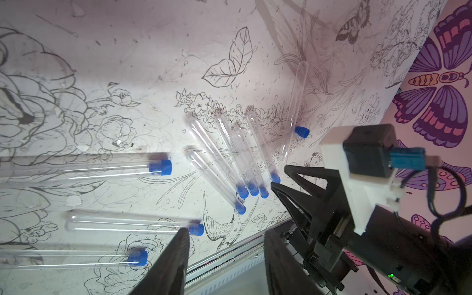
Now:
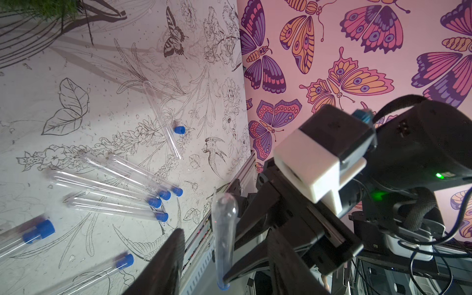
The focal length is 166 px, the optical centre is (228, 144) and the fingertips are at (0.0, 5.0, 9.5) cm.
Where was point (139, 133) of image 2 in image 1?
[267, 115]
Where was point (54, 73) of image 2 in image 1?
[240, 17]
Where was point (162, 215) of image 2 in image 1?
[241, 206]
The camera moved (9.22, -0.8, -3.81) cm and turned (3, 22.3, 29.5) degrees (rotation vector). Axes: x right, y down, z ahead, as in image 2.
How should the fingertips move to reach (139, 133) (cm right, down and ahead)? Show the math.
Match in image 1: (267, 115)
Lens distortion: small
Corrected for the turn = (267, 115) rotated by (-3, -22.3, -29.5) degrees = (187, 125)
Shift in x = 187 - 139 = 48 px
Pixels from centre = 187 - 228 = -41 px
Depth = (focal length * move right - pixels from centre * move ahead) / shift = (166 * 9.22 - (-41) * (-3.81)) / 48 = (1530.52 - 156.21) / 48 = 1374.31 / 48 = 28.6 cm
Right of the camera = (x - centre x) * depth / focal length = (139 - 228) * 28.6 / 166 = -15.3 cm
Down from the camera = (y - centre y) * depth / focal length = (133 - 144) * 28.6 / 166 = -1.9 cm
From the fingertips = (right, down, depth) - fingertips = (-15.3, -1.9, 28.6) - (0.0, 5.0, 9.5) = (-15.3, -6.9, 19.1) cm
Is that point where the fingertips would close? no
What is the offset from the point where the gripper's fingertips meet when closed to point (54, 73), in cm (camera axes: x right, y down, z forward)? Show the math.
Match in image 1: (240, 17)
Lens distortion: small, but non-square pixels can throw off triangulation
Estimated depth ≈ 18.6 cm
Right of the camera ≈ -19.6 cm
Down from the camera ≈ -7.5 cm
From the fingertips = (right, down, depth) - fingertips = (-19.6, -7.5, 18.6) - (0.0, 5.0, 9.5) = (-19.6, -12.5, 9.1) cm
Is that point where the fingertips would close? no
